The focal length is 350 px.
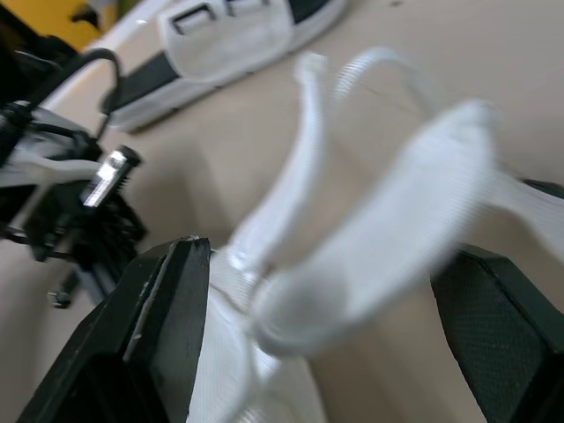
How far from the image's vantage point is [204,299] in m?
0.09

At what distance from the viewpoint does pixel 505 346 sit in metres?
0.07

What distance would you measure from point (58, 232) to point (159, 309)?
0.18 m

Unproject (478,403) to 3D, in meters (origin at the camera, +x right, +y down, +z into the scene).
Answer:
(0.042, 0.041, 0.073)

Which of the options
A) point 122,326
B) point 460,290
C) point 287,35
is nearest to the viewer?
point 122,326

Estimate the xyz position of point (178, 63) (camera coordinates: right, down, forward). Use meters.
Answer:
(-0.088, -0.125, 0.286)

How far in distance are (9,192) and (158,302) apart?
198mm

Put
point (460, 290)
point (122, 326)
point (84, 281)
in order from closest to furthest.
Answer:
1. point (122, 326)
2. point (460, 290)
3. point (84, 281)

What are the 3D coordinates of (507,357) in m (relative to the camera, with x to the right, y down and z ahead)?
(0.043, 0.028, 0.065)

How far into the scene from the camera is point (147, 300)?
64mm

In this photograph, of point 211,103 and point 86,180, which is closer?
point 86,180

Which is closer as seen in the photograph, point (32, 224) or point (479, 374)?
point (479, 374)

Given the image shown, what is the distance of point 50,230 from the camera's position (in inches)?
7.89

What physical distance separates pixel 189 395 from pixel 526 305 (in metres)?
0.07

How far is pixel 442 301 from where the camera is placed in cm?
8.5

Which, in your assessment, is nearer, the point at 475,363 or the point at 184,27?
the point at 475,363

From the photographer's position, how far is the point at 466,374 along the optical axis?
78mm

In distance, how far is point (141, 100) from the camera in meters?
0.32

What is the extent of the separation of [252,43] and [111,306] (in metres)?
0.27

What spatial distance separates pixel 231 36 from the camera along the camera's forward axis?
10.83 inches

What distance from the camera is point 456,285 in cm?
8.1

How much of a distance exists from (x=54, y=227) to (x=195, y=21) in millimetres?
179

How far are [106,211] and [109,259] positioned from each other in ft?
0.10
